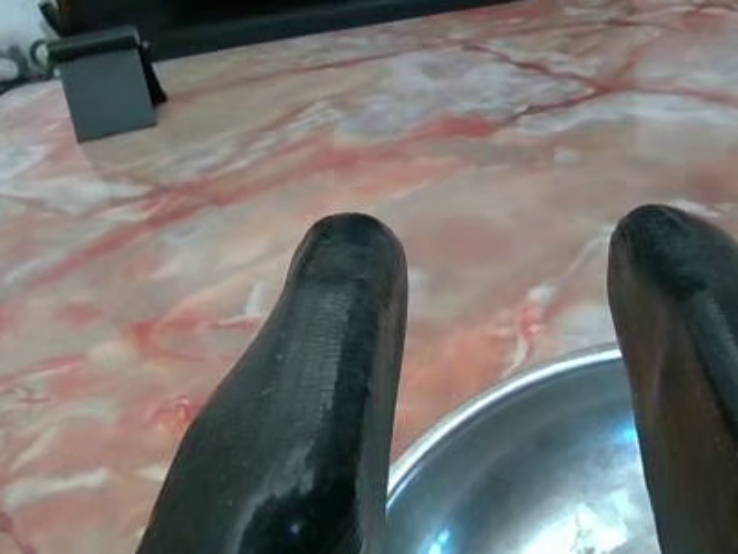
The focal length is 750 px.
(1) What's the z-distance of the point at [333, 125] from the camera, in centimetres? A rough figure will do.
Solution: ~54 centimetres.
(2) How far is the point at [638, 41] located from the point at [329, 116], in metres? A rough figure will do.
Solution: ~0.27 metres.
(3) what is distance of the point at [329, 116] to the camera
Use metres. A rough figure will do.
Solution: ~0.56 metres.
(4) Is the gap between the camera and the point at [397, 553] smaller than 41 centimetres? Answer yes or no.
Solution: Yes.
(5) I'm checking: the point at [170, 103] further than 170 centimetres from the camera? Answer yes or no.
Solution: No.
